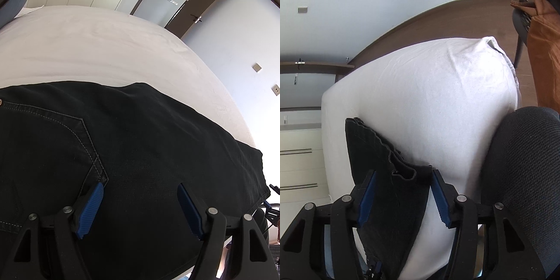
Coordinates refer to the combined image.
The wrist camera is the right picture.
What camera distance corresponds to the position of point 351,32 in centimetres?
101.3

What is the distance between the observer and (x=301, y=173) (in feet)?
6.266

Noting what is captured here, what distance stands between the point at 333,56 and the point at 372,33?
3.104 feet

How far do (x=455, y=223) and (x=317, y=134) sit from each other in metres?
2.832

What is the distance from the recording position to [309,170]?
203.7 cm

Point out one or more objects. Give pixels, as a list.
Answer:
- orange cloth (552, 64)
- black mesh chair (536, 172)
- jeans (385, 172)

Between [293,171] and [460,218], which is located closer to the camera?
[460,218]

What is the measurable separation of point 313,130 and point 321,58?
1.400 m

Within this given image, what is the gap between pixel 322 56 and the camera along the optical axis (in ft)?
4.673

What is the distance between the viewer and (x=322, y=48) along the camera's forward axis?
118.4 centimetres

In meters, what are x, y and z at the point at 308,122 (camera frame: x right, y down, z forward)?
(-2.425, -0.393, 2.136)

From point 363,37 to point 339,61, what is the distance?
959mm

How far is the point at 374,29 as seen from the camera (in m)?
1.068

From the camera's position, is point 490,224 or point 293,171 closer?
point 490,224

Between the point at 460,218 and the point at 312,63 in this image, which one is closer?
the point at 460,218

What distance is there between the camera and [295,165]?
178.8cm

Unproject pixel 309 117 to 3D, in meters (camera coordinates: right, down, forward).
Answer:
(-2.397, -0.496, 2.158)

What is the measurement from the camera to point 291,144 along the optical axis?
165.8cm
